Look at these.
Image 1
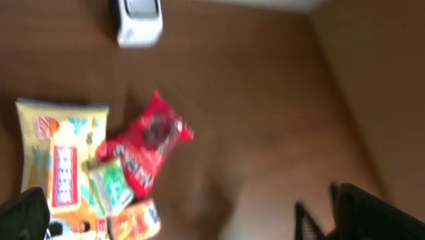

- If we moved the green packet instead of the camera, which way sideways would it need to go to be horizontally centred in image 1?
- Right.
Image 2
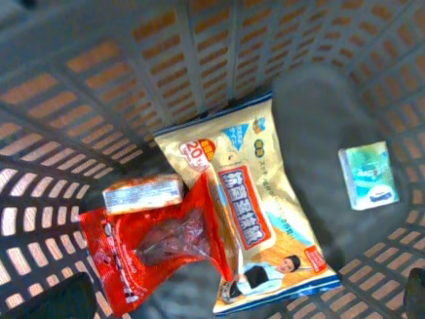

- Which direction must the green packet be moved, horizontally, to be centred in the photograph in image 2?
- Left.
